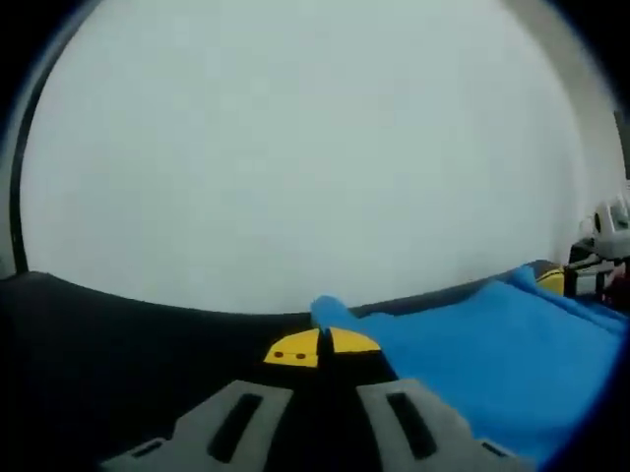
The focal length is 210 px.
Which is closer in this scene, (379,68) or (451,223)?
(379,68)

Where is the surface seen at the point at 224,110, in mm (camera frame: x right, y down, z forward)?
(-83, -111, 144)

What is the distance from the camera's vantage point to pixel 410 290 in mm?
201

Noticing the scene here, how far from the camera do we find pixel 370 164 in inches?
6.72

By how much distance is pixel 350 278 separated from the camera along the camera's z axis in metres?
0.19

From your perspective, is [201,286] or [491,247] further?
[491,247]

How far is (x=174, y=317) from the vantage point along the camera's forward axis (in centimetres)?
15.2

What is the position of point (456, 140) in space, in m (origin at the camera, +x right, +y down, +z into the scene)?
(0.151, -0.107, 0.176)

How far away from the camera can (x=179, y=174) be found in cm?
15.0

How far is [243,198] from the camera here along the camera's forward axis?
164 millimetres

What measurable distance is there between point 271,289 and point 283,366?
113mm

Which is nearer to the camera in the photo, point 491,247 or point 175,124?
point 175,124

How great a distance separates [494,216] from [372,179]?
0.623 feet

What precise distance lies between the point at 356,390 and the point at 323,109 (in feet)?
0.62

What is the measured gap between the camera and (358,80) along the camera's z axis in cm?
15.2

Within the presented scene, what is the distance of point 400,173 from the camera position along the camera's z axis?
0.576ft

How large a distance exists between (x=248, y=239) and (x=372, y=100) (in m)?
0.17
